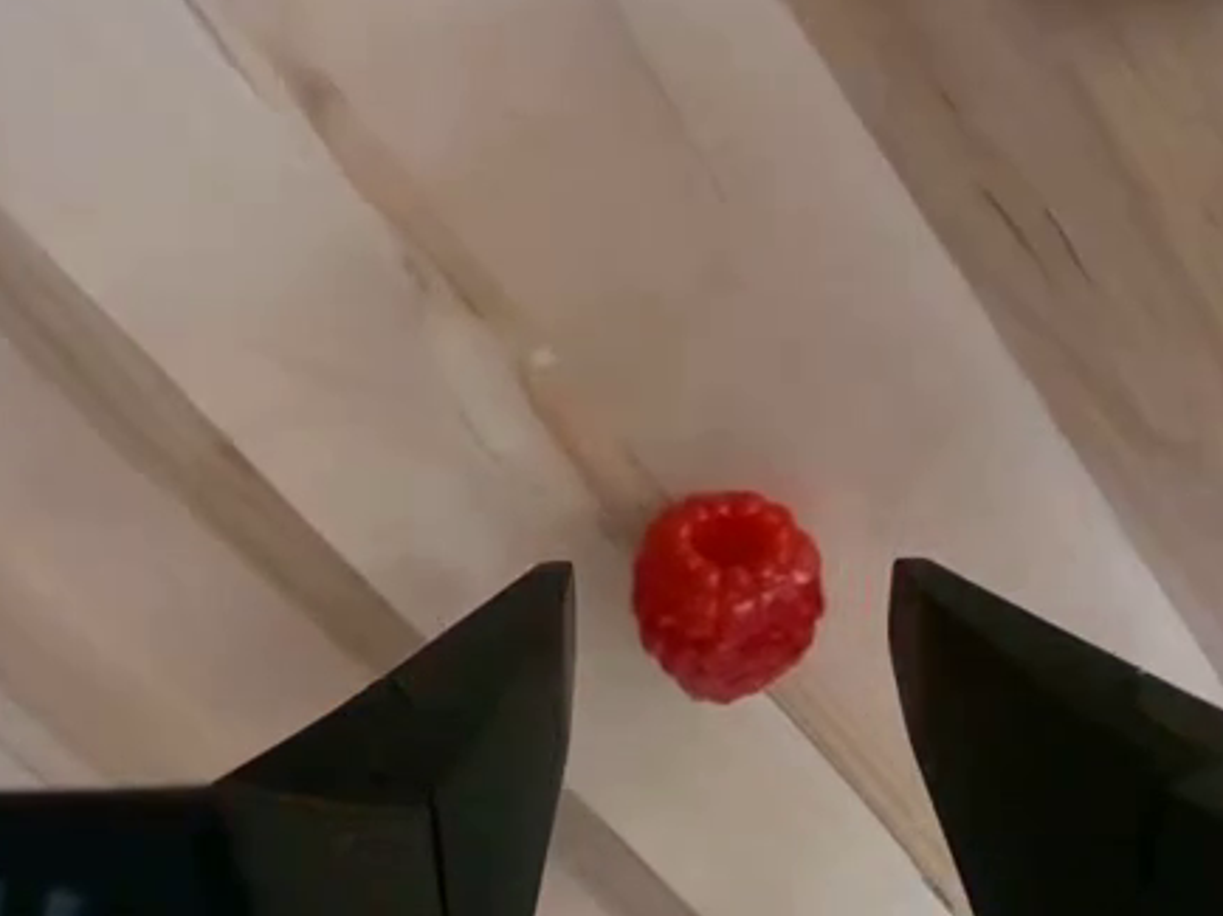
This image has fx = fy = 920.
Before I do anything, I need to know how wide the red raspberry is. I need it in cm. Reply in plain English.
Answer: About 2.3 centimeters across.
